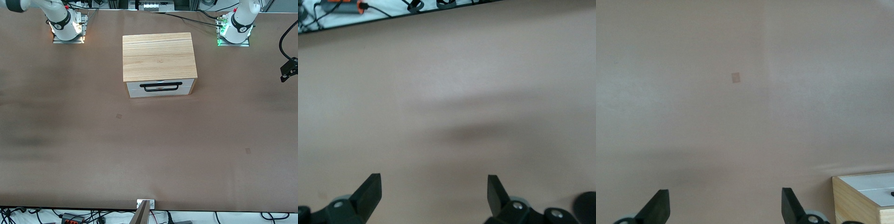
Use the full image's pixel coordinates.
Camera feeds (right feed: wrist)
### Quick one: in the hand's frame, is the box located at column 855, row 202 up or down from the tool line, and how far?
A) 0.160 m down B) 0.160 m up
A)

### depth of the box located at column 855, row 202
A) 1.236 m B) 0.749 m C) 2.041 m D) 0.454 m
D)

